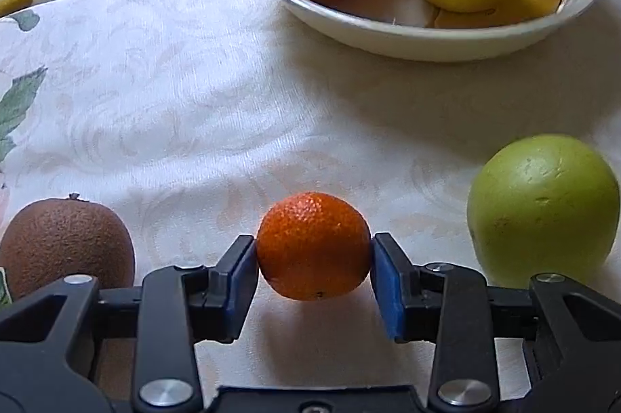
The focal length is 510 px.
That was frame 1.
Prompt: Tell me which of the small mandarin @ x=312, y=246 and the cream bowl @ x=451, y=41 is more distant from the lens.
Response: the cream bowl

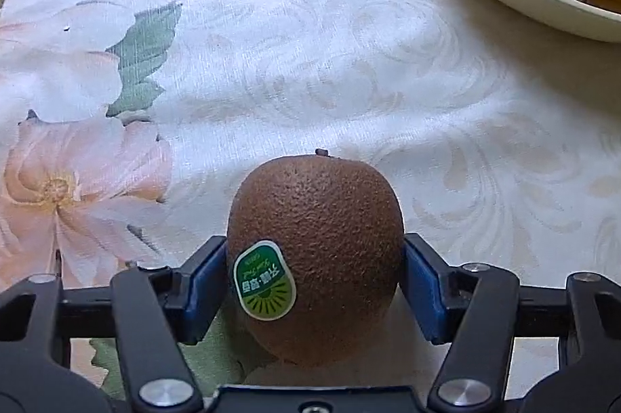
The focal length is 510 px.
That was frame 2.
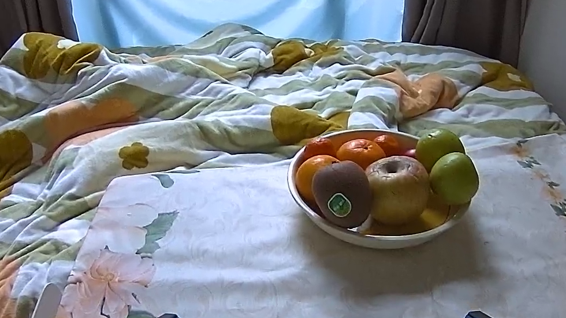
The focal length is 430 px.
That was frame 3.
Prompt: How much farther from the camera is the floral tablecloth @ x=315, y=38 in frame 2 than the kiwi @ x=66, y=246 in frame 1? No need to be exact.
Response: 8 cm

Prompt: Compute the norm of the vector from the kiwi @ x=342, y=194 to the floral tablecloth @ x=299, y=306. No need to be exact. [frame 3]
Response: 10 cm

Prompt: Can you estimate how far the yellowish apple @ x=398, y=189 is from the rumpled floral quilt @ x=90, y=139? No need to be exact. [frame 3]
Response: 74 cm

